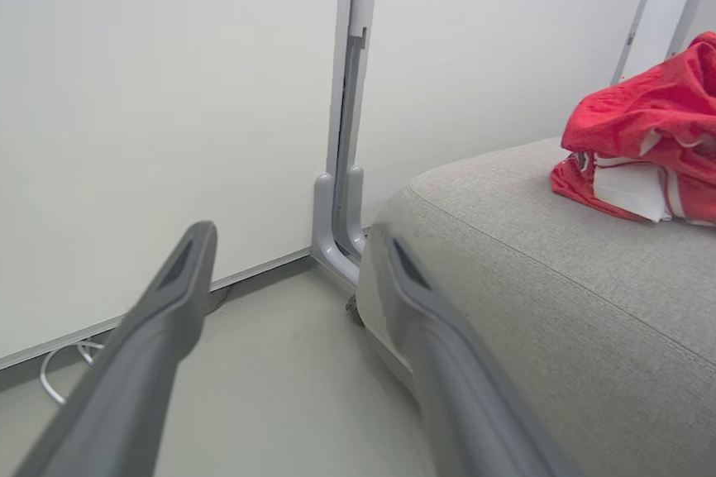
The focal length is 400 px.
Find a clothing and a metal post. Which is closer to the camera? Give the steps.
Clothing: at (679, 135), depth ~ 33.7 cm
Metal post: at (348, 85), depth ~ 73.3 cm
Comparison: 33.7 < 73.3
Closer: clothing
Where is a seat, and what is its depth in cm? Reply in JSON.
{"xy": [604, 317], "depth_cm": 32.9}
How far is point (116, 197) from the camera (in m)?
0.574
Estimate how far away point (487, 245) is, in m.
0.421
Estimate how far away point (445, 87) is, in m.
0.868
